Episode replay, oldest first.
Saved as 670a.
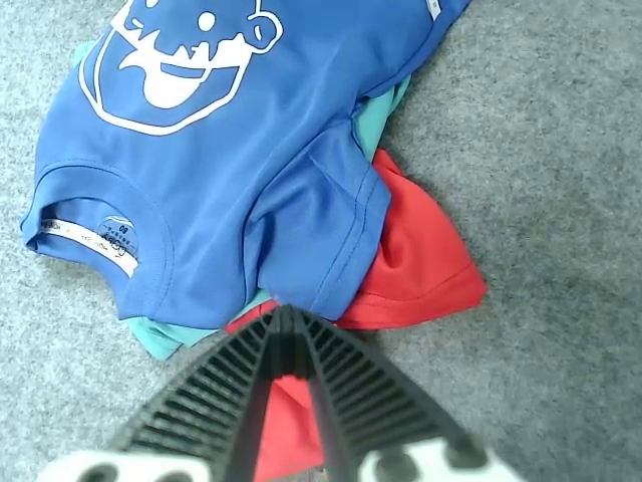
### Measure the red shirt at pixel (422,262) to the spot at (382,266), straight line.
Looks like 2.3 cm.

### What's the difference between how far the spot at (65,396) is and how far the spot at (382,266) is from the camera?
About 5.9 cm.

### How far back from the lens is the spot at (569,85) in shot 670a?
Somewhere near 28.0 cm.

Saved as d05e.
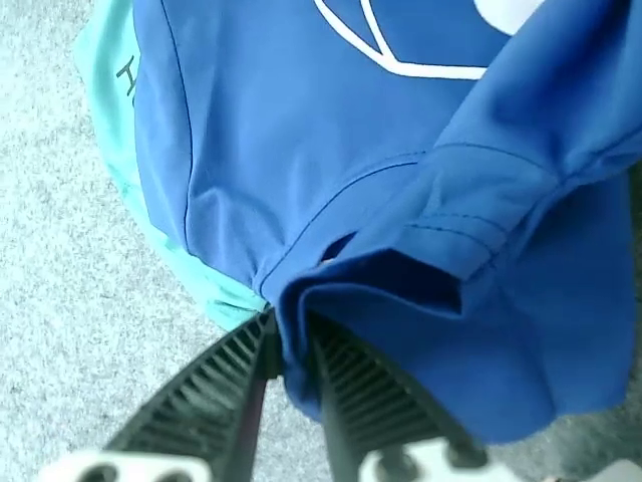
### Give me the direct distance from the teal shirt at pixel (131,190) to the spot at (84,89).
About 9.5 cm apart.

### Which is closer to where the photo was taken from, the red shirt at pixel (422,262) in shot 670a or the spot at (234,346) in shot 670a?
The spot at (234,346) in shot 670a.

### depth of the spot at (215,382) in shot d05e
Roughly 9.7 cm from the viewpoint.

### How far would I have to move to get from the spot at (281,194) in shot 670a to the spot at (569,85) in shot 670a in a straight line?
approx 19.3 cm

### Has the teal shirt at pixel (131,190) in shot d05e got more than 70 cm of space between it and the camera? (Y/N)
N.

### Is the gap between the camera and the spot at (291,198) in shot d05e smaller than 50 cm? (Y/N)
Y.

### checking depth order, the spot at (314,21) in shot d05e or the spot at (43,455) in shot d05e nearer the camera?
I'd say the spot at (314,21) in shot d05e.

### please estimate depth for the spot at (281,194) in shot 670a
23.3 cm.

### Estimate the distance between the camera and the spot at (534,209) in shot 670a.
Maybe 27.0 cm.

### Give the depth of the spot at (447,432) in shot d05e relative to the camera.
Somewhere near 8.2 cm.

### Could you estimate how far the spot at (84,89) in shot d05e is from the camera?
Close to 32.0 cm.

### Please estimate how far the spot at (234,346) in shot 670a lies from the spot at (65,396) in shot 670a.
Approximately 24.2 cm.

